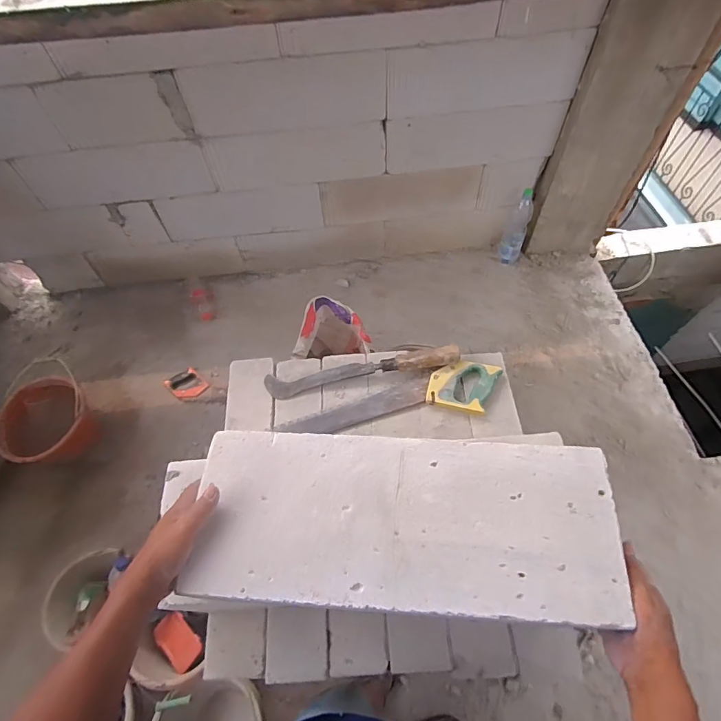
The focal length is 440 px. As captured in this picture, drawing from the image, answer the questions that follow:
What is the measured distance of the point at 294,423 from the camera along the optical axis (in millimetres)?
905

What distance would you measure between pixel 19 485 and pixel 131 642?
1297 mm

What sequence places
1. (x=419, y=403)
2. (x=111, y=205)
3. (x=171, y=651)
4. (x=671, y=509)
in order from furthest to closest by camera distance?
1. (x=111, y=205)
2. (x=671, y=509)
3. (x=171, y=651)
4. (x=419, y=403)

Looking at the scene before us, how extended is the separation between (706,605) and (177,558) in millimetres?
1453

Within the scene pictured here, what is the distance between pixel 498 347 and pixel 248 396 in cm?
105.4

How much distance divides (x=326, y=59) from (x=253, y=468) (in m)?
1.224

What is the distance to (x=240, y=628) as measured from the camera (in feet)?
2.337

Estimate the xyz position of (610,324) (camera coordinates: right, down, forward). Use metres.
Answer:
(0.973, -0.137, 1.707)

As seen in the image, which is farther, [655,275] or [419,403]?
[655,275]

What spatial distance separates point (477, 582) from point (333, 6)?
917mm

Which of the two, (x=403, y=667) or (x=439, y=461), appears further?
(x=403, y=667)

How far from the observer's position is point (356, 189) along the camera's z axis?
163.4cm

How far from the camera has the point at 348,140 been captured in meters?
1.478

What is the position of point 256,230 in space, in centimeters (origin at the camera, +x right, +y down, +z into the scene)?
(-40.7, -50.8, 173.1)

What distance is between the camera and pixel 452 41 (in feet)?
4.118

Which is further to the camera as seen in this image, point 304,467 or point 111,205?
point 111,205

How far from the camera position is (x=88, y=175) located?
1458 millimetres

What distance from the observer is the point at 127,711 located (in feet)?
3.280

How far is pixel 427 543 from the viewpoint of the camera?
0.496m

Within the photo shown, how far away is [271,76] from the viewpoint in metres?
1.294

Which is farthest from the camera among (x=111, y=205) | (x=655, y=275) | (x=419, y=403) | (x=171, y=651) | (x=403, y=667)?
(x=655, y=275)

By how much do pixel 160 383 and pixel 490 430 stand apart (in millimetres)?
1279

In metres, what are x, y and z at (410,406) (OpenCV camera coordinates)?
(0.105, 0.097, 0.910)
